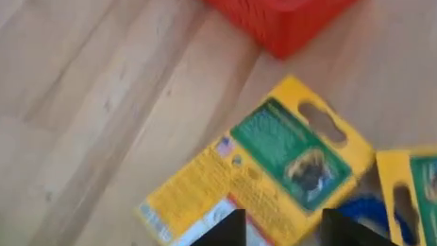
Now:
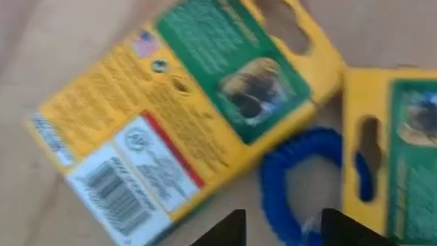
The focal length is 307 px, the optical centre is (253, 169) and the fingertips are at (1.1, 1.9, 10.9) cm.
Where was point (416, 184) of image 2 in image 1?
out of view
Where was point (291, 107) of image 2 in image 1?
[338, 183]
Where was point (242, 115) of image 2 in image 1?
[302, 192]
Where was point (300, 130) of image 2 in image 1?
[348, 199]
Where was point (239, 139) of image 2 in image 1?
[301, 210]
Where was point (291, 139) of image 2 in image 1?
[342, 206]
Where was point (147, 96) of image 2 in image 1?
[229, 183]
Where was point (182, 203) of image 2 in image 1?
out of view
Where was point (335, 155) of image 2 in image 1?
[378, 216]
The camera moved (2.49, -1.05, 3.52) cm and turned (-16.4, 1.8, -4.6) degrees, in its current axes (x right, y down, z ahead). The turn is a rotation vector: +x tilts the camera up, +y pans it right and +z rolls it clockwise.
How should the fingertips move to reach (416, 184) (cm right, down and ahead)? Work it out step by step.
In image 1: out of view, so can't triangulate
Depth by eye ~ 11.4 cm
Right of the camera = (x - centre x) * depth / focal length = (416 - 253) * 11.4 / 307 = 6.1 cm
Down from the camera = (y - centre y) * depth / focal length = (184 - 169) * 11.4 / 307 = 0.6 cm
From the fingertips = (right, down, depth) - fingertips = (6.1, 0.6, 11.4) - (1.1, 1.9, 10.9) = (5.0, -1.3, 0.5) cm
Would closing now pinch that exact spot? no
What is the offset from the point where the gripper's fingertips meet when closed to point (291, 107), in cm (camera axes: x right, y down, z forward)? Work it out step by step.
In image 1: (338, 183)
Lens distortion: small
Corrected for the turn = (338, 183) rotated by (16.4, -1.8, 4.6) degrees = (332, 101)
Disparity in x = 332 - 291 = 41 px
Pixels from centre = 332 - 253 = 79 px
Depth = (focal length * move right - pixels from centre * move ahead) / disparity = (307 * 2.49 - 79 * 3.52) / 41 = (764.43 - 278.08) / 41 = 486.35 / 41 = 11.9 cm
Right of the camera = (x - centre x) * depth / focal length = (291 - 253) * 11.9 / 307 = 1.5 cm
Down from the camera = (y - centre y) * depth / focal length = (107 - 169) * 11.9 / 307 = -2.4 cm
From the fingertips = (right, down, depth) - fingertips = (1.5, -2.4, 11.9) - (1.1, 1.9, 10.9) = (0.4, -4.3, 1.0) cm
Would closing now pinch that exact spot? no
